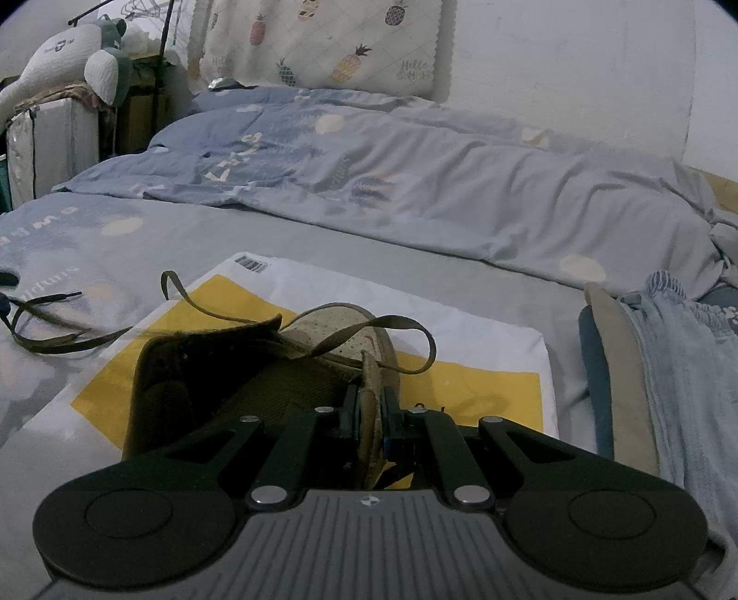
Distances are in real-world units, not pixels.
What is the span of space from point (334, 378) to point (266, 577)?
149 millimetres

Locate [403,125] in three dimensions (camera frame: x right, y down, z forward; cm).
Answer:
(8.7, -46.5, 76.7)

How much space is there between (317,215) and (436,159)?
33.8 centimetres

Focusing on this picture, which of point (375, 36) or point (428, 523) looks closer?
point (428, 523)

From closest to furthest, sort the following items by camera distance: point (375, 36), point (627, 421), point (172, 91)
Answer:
point (627, 421) < point (375, 36) < point (172, 91)

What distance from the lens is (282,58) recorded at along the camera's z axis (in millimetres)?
1060

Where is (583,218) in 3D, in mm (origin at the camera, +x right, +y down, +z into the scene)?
(459, -201, 614)

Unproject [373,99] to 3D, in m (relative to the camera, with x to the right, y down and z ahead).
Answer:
(0.016, -0.697, 0.977)

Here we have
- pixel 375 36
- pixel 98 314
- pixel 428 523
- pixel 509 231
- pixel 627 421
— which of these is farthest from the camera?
pixel 375 36

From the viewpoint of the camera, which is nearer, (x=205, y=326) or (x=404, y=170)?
(x=205, y=326)

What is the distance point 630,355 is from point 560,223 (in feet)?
1.53

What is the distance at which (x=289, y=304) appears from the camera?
32.3 cm

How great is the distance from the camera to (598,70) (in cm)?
80.9

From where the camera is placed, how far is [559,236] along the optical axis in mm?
619

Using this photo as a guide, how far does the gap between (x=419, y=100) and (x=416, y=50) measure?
21.7 cm

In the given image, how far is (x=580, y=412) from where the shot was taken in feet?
0.86

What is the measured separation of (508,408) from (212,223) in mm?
491

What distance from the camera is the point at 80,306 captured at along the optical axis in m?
0.27

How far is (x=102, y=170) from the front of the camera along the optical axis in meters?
0.73

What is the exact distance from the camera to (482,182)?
26.87 inches

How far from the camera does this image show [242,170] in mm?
728

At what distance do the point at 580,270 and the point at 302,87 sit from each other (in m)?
1.16

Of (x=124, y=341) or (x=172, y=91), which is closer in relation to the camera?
(x=124, y=341)
